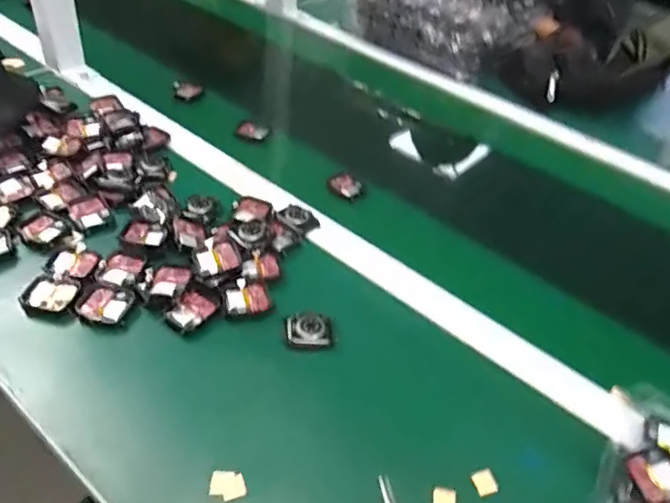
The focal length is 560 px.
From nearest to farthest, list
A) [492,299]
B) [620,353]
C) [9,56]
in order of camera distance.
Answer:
[620,353]
[492,299]
[9,56]

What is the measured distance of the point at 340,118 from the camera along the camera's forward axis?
44.14 inches

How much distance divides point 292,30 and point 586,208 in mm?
601

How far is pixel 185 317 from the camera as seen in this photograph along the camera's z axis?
0.492 metres

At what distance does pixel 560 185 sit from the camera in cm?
92.2

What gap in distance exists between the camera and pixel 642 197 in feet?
2.720

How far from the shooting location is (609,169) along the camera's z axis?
0.843m

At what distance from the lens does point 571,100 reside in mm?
879

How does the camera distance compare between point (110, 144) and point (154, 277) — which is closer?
point (154, 277)

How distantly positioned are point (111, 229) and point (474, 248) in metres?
0.388

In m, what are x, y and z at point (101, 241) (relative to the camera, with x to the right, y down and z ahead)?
(-0.227, -0.010, 0.548)

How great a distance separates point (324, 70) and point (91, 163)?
0.568 m

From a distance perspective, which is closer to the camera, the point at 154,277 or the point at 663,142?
the point at 154,277

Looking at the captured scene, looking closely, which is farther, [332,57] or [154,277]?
[332,57]

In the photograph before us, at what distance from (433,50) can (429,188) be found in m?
0.260

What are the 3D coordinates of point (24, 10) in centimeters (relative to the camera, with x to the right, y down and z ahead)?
(-54.2, -42.0, 98.4)

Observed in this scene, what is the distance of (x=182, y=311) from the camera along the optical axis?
0.494 m

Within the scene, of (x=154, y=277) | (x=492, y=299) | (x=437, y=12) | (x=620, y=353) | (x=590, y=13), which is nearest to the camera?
(x=154, y=277)

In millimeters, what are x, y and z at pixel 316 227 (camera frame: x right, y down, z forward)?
(-20, -26, 600)

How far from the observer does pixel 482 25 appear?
0.906 m

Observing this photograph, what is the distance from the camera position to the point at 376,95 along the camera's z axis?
3.452 feet

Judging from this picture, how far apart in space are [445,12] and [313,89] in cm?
29.1

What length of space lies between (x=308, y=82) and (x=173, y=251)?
2.161 feet
